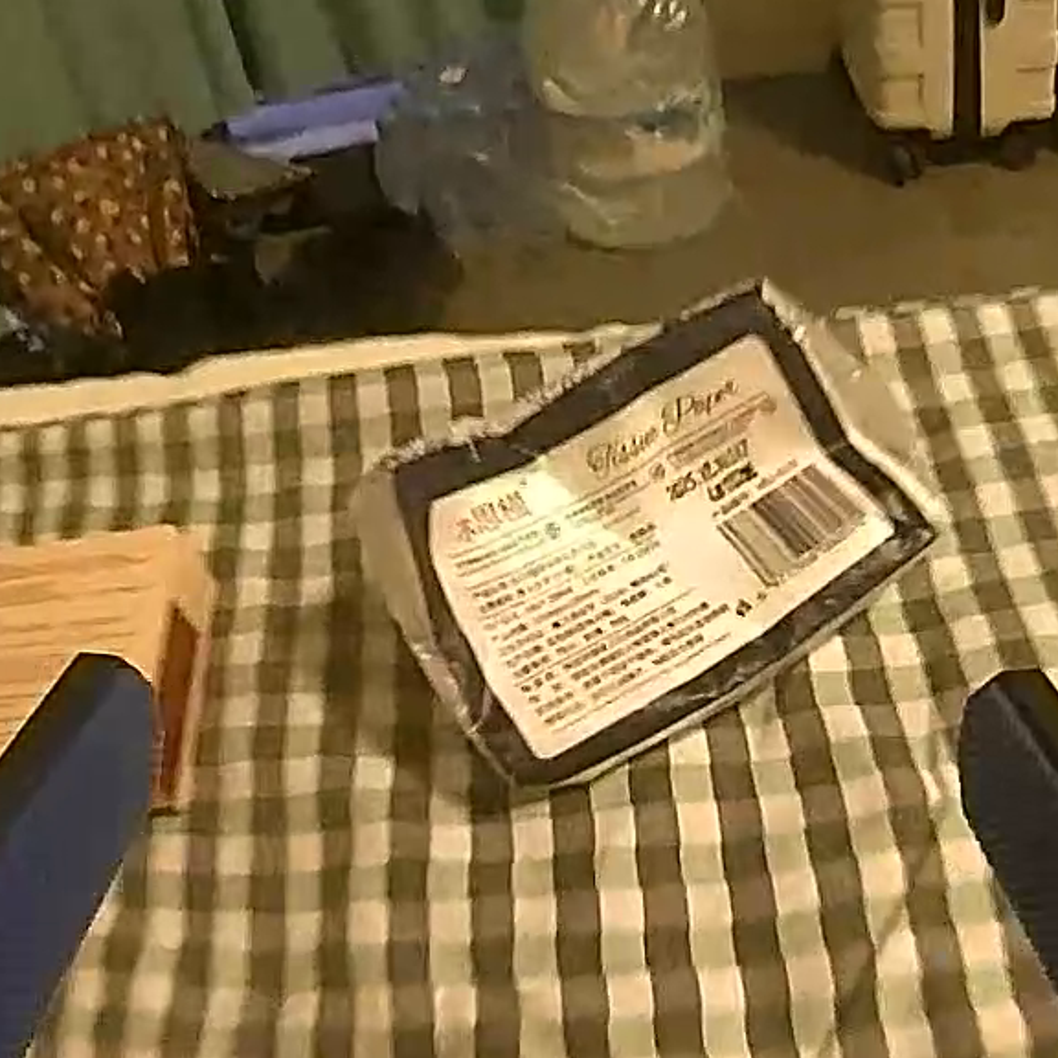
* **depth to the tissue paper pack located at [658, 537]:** 262 millimetres
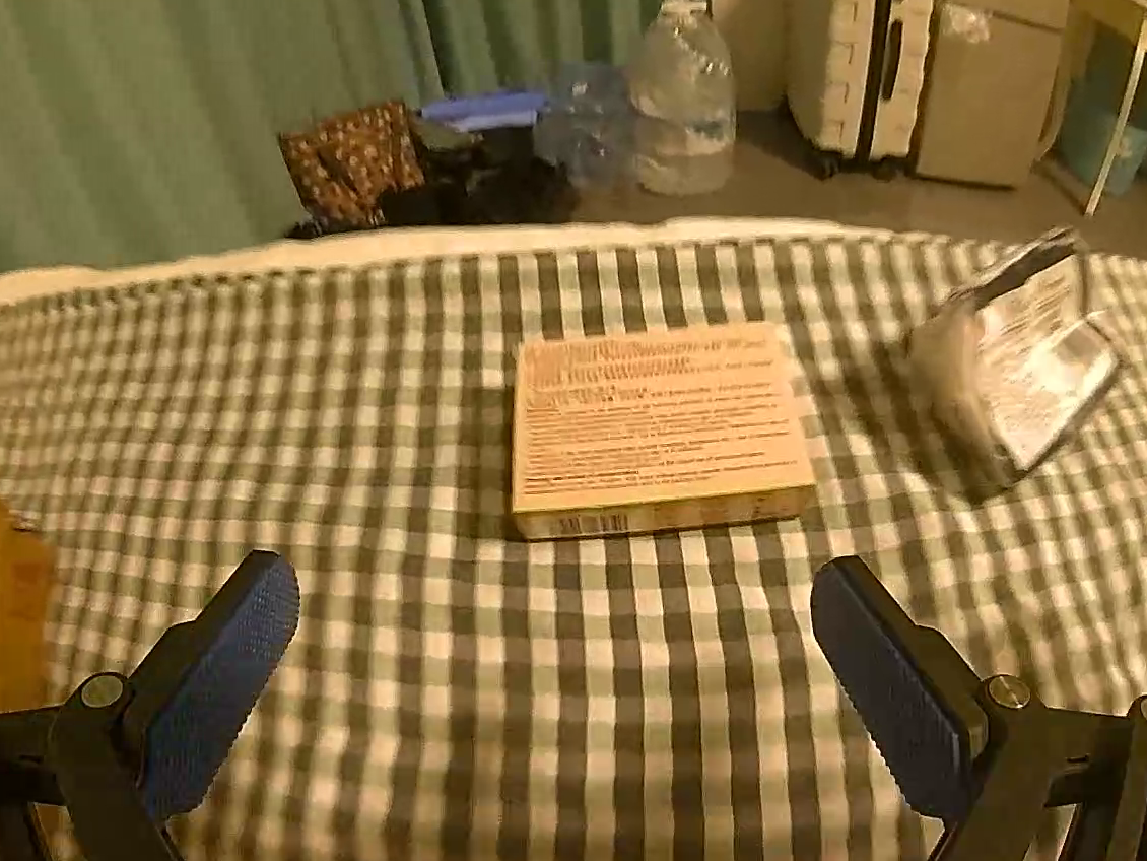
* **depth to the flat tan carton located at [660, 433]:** 209 millimetres
